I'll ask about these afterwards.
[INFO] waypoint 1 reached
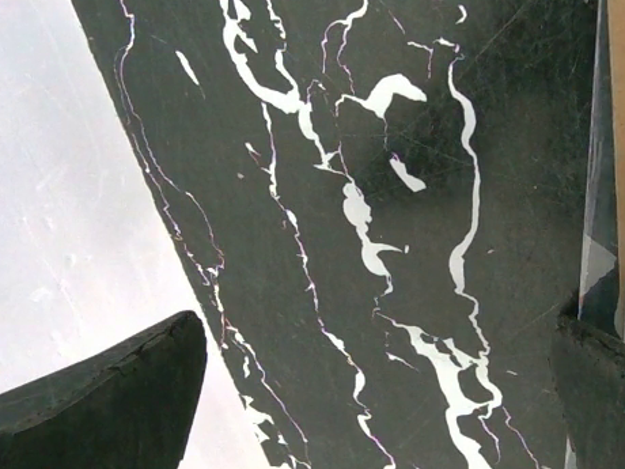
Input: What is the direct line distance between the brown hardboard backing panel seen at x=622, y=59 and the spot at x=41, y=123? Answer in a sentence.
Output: In the real scene, the brown hardboard backing panel seen at x=622, y=59 and the spot at x=41, y=123 are separated by 19.4 cm, point to point.
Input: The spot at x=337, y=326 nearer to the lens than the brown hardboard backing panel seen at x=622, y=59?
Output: Nope
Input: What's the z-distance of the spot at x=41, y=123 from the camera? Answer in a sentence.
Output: The camera sees the spot at x=41, y=123 at a depth of 22.3 cm.
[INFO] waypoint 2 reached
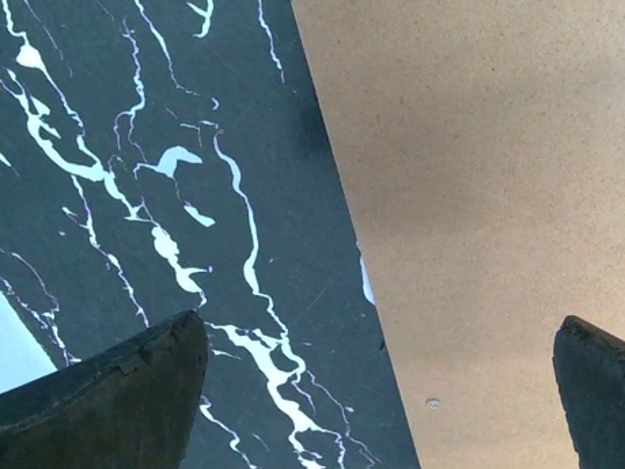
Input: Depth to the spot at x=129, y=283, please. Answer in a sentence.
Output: The spot at x=129, y=283 lies at roughly 22.7 cm from the camera.
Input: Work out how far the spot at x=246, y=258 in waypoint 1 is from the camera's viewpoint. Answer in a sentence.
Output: In camera coordinates, the spot at x=246, y=258 in waypoint 1 has a depth of 19.5 cm.
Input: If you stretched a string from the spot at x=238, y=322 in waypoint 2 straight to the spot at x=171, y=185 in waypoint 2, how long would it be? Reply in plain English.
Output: Straight-line distance, the spot at x=238, y=322 in waypoint 2 to the spot at x=171, y=185 in waypoint 2: 5.9 cm.
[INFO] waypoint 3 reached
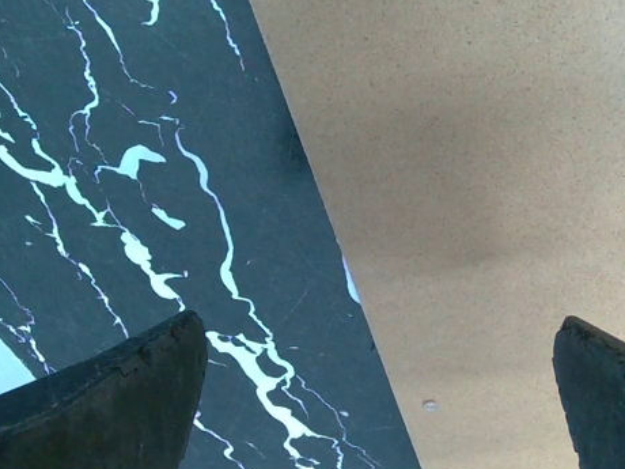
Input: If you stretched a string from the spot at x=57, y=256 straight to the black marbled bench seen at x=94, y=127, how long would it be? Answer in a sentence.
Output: The Euclidean distance from the spot at x=57, y=256 to the black marbled bench seen at x=94, y=127 measures 5.5 cm.
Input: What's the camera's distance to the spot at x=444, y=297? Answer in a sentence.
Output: The distance between the lens and the spot at x=444, y=297 is 18.6 cm.
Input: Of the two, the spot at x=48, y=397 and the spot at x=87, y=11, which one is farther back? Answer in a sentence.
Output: When the spot at x=48, y=397 and the spot at x=87, y=11 are compared by camera distance, the farther is the spot at x=87, y=11.
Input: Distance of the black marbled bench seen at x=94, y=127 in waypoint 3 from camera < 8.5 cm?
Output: Nope
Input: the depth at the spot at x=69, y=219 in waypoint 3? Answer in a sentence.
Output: The spot at x=69, y=219 in waypoint 3 lies at roughly 20.1 cm from the camera.
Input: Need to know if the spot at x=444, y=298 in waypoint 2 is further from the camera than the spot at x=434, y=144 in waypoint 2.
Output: Yep
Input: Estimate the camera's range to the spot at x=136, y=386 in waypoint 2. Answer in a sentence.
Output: From where the picture was taken, the spot at x=136, y=386 in waypoint 2 is about 11.2 cm away.
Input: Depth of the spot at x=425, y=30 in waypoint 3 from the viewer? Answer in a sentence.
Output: From the lens, the spot at x=425, y=30 in waypoint 3 is about 14.3 cm away.
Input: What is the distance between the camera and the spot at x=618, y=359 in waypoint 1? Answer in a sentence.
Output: The camera sees the spot at x=618, y=359 in waypoint 1 at a depth of 10.3 cm.
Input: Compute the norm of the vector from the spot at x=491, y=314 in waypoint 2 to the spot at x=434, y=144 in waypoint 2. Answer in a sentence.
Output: A string stretched from the spot at x=491, y=314 in waypoint 2 to the spot at x=434, y=144 in waypoint 2 would measure 6.6 cm.
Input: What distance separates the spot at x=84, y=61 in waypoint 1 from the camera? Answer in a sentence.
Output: Measured from the camera, the spot at x=84, y=61 in waypoint 1 is 19.1 cm away.
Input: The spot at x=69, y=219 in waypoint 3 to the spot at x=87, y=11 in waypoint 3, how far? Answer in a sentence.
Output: distance from the spot at x=69, y=219 in waypoint 3 to the spot at x=87, y=11 in waypoint 3 is roughly 6.9 cm
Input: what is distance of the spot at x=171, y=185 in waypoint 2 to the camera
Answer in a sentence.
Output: Relative to the camera, the spot at x=171, y=185 in waypoint 2 sits at a depth of 20.0 cm.
